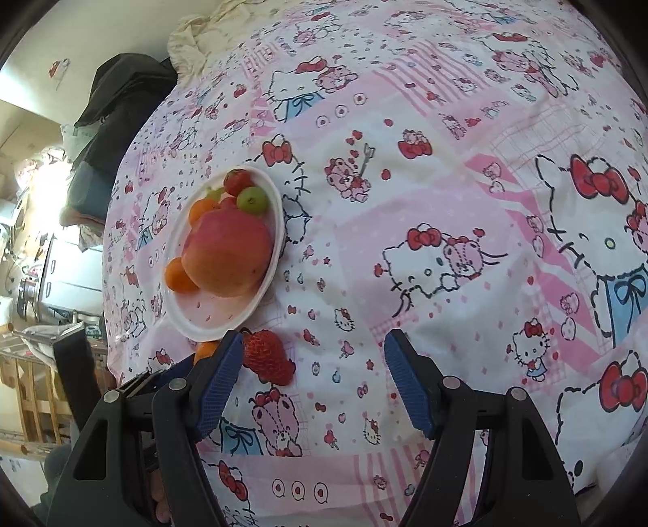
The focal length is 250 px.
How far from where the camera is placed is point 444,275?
134mm

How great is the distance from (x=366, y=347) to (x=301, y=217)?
0.125 metres

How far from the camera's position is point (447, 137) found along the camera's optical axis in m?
0.152

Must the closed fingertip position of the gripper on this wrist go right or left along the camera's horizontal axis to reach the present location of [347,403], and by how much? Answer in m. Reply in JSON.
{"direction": "right", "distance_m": 0.022}

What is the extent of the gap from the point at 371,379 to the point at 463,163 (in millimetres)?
165

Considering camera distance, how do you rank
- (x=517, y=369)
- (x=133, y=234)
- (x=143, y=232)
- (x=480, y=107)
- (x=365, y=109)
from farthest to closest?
(x=133, y=234)
(x=143, y=232)
(x=365, y=109)
(x=480, y=107)
(x=517, y=369)

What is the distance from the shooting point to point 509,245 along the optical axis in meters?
0.113

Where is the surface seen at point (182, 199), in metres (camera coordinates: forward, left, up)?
(0.333, 0.201, 0.107)

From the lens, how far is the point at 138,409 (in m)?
0.060

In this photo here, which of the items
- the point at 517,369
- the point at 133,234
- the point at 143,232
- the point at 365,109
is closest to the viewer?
the point at 517,369

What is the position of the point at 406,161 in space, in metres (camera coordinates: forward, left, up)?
(0.171, -0.072, 0.083)

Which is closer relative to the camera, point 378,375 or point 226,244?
point 378,375

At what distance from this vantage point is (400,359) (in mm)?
93

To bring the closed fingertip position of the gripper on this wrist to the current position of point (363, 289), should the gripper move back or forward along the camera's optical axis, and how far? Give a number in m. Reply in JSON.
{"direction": "forward", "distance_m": 0.035}

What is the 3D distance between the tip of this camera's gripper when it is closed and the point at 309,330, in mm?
60

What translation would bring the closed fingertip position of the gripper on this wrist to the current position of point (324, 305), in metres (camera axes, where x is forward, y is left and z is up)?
(0.054, -0.007, 0.010)

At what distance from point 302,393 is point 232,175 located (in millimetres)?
216

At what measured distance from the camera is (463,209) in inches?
5.50

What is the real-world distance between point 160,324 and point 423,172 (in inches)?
13.40

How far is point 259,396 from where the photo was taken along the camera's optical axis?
0.193m

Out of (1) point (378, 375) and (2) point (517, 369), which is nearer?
(2) point (517, 369)

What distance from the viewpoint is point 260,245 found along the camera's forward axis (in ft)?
0.673

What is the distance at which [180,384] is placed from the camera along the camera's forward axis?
0.232 feet

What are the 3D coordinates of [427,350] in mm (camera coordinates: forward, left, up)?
(128, -66, -47)

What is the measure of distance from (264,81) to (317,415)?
1.399ft

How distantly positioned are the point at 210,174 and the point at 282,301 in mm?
220
